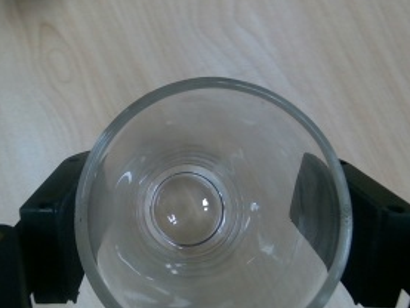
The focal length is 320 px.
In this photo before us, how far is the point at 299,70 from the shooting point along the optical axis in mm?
221

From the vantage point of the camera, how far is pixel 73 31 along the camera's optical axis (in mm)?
203

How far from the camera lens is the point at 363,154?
0.216m

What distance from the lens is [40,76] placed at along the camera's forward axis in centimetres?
19.4

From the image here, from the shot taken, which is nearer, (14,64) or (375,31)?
(14,64)

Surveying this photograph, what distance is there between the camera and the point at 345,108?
0.722 ft

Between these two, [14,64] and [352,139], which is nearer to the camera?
[14,64]

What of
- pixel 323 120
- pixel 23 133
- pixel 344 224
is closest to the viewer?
pixel 344 224

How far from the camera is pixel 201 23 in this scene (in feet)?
0.713

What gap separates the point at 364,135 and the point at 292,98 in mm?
52

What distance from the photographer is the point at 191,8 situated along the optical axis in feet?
0.716

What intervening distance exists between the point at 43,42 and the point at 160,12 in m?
0.079

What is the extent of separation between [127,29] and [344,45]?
146mm

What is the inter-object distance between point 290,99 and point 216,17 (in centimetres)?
7.4

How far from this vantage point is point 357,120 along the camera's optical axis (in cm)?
22.0

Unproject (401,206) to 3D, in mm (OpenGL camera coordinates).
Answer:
(44, -12, -77)

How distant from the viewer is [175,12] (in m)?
0.216

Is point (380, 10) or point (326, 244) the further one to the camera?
point (380, 10)

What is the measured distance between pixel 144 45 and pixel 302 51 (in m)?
0.106

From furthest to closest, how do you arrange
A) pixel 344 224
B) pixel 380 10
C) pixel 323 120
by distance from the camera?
pixel 380 10, pixel 323 120, pixel 344 224

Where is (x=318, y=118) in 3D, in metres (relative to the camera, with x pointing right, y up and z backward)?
(0.072, 0.023, -0.216)

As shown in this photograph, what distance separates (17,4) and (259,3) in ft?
0.536

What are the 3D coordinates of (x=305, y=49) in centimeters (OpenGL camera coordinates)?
(6.6, 7.0, -22.4)
